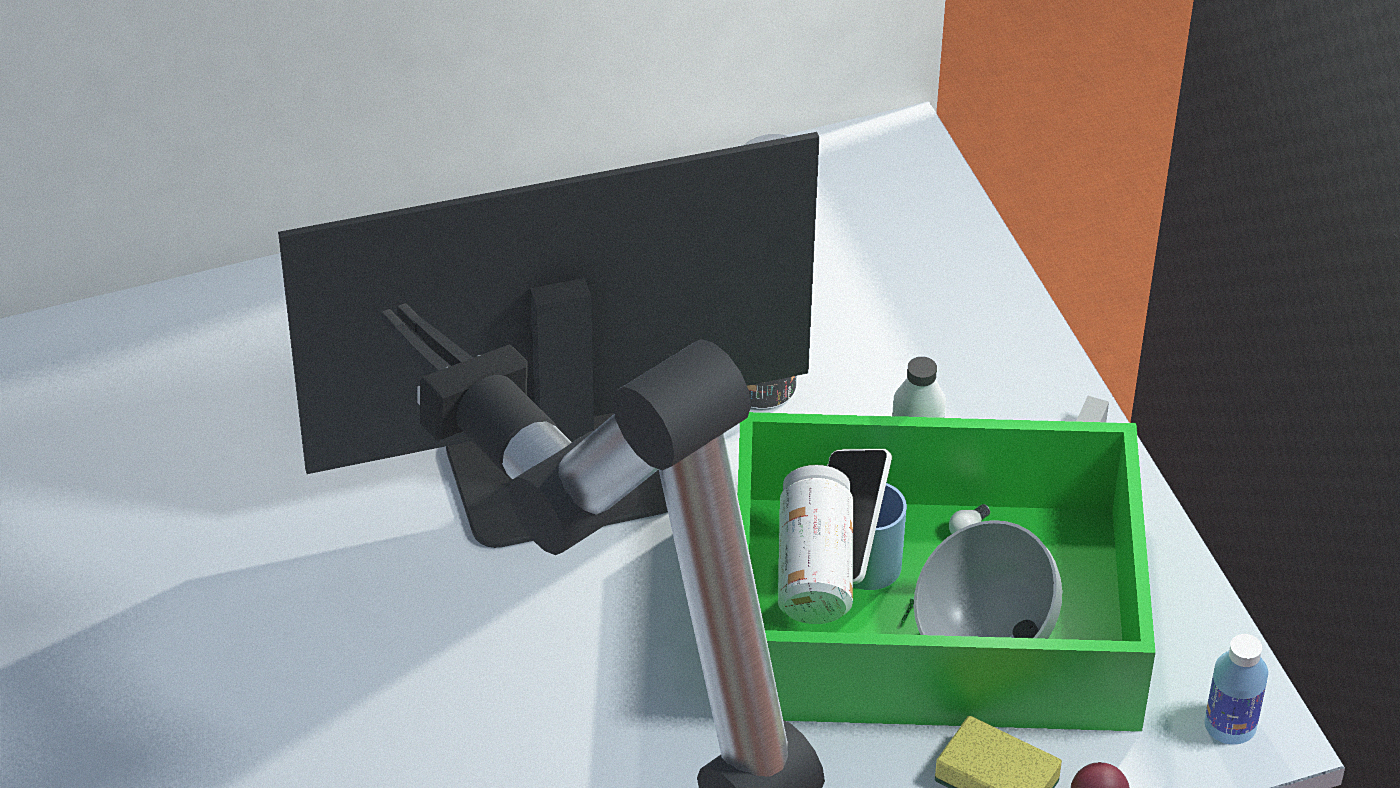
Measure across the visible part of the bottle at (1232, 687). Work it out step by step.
Physical span ≈ 5.0 cm
Edge pixels: (1211, 683), (1263, 694)
Span in pixels = √((1263 - 1211)² + (694 - 683)²) = 53 px
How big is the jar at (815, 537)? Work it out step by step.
Physical span ≈ 15.7 cm
Edge pixels: (815, 465), (815, 623)
Span in pixels = 623 - 465 = 158 px
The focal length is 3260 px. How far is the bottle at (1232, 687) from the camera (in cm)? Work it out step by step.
Distance = focal length · physical span / span in pixels = 3260 · 5.0 / 53 = 307.5 cm
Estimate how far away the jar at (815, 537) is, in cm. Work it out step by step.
Distance = focal length · physical span / span in pixels = 3260 · 15.7 / 158 = 323.9 cm
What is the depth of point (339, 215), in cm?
362.4
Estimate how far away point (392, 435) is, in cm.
328.6
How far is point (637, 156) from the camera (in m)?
3.720
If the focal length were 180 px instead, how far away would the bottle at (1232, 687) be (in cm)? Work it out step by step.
Distance = focal length · physical span / span in pixels = 180 · 5.0 / 53 = 17.0 cm
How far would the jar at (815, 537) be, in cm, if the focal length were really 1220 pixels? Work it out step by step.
Distance = focal length · physical span / span in pixels = 1220 · 15.7 / 158 = 121.2 cm
